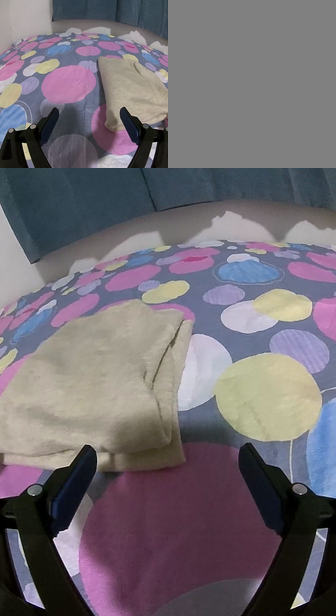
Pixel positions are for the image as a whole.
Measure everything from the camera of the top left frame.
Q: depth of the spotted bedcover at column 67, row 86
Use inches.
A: ~8.5 inches.
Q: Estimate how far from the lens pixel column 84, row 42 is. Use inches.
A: ~19.5 inches.
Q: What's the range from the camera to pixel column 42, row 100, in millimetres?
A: ~179 millimetres.
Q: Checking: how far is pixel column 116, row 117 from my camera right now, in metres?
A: ~0.120 metres.
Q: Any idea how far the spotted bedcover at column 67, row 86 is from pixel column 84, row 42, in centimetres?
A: ~38.5 centimetres.
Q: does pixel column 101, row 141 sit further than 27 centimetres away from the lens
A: No.
